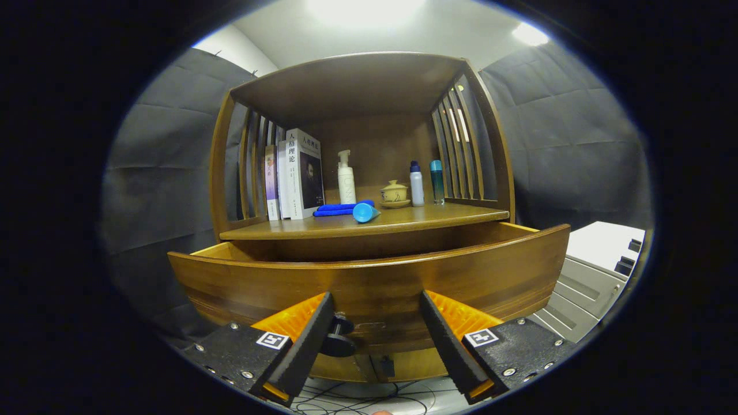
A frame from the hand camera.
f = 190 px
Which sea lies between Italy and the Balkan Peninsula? The Adriatic Sea
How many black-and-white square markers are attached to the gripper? There are two square markers on the gripper.
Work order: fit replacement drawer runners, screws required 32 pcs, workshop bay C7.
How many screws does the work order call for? 32 pcs
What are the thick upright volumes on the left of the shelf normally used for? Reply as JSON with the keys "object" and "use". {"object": "books", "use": "reading"}
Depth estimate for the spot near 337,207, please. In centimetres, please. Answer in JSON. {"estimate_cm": 46.1}
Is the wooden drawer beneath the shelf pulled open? Yes, the wooden drawer is pulled open.
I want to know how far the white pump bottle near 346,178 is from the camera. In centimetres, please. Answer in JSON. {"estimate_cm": 50.0}
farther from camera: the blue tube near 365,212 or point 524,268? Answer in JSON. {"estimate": "blue tube near 365,212"}
